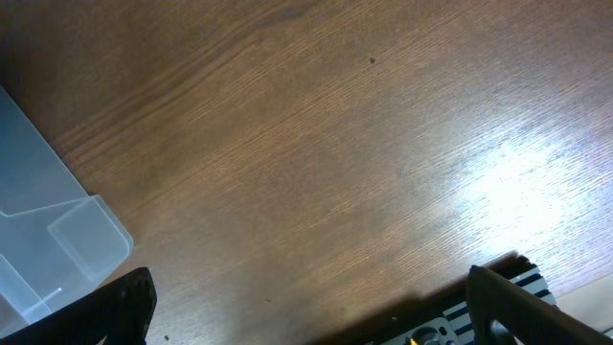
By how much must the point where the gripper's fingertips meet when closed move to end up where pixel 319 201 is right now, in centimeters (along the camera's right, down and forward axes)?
(1.6, -0.4, 22.1)

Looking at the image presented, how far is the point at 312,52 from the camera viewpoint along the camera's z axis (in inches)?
11.38

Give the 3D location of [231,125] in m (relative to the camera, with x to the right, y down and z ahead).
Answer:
(-0.071, -0.046, 0.306)

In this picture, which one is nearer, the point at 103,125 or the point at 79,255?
the point at 79,255

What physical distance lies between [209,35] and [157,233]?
21.0 cm

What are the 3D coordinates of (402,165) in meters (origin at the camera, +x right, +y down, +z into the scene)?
(0.097, -0.006, 0.304)

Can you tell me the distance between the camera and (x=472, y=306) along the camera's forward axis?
0.302 ft

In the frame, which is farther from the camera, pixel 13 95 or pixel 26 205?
pixel 13 95

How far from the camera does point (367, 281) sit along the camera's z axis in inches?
12.98

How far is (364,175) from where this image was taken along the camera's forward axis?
1.012 feet

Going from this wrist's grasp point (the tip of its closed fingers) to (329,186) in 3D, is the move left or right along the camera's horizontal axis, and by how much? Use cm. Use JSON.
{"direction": "right", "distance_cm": 2.6}

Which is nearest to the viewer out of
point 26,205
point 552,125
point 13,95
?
point 26,205

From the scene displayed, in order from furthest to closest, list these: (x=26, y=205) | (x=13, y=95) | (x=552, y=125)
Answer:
(x=13, y=95) > (x=552, y=125) > (x=26, y=205)

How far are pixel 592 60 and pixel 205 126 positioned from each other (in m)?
0.362

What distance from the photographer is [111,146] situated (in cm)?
31.7

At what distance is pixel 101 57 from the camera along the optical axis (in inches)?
11.82

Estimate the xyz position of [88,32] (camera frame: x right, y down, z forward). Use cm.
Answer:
(-20.7, -13.4, 29.6)

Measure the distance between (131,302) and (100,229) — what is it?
288 millimetres

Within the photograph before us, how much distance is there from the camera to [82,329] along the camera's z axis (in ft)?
0.217

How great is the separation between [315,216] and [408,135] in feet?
0.398

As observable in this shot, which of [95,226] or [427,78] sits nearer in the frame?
[427,78]

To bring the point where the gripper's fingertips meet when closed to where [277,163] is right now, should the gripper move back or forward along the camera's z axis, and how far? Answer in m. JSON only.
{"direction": "forward", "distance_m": 0.216}

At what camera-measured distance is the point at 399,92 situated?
0.957 feet

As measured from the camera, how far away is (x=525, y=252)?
314 mm

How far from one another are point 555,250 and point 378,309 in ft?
0.617

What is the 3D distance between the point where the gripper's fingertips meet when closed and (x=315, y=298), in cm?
26.4

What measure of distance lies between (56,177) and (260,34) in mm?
241
